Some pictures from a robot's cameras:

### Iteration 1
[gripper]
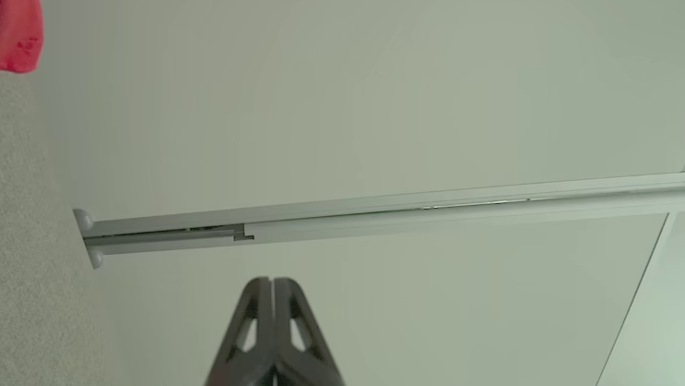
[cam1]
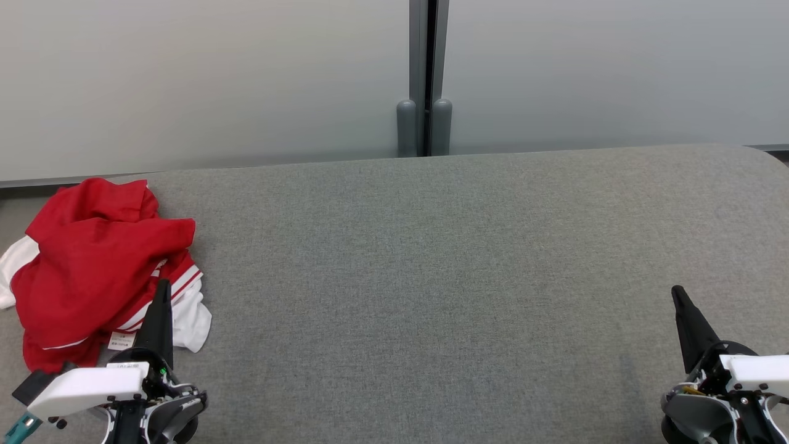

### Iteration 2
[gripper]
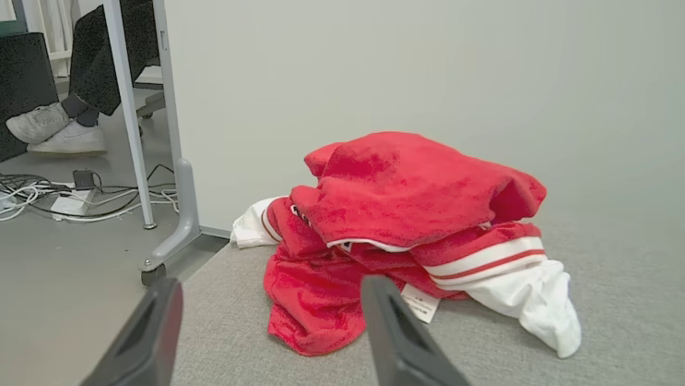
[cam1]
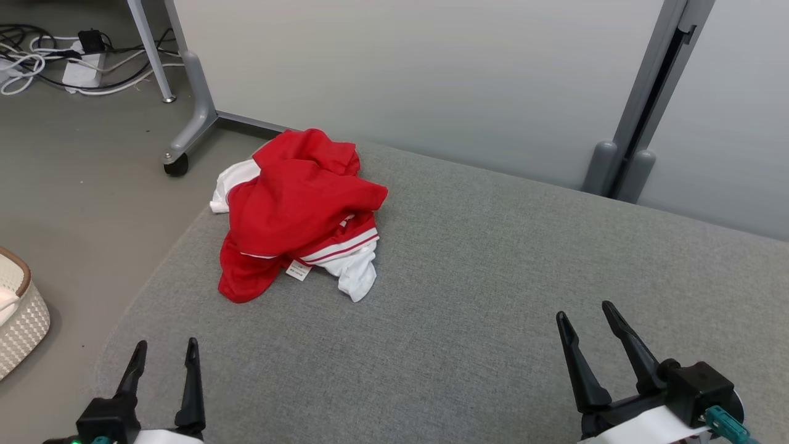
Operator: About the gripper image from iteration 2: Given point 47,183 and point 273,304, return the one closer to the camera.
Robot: point 273,304
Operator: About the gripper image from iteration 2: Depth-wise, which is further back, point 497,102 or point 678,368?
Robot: point 497,102
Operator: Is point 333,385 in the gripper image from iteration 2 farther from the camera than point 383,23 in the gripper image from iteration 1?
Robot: no
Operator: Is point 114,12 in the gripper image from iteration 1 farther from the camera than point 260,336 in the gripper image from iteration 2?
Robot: yes
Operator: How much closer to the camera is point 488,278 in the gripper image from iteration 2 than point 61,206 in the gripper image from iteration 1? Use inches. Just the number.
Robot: 1.9
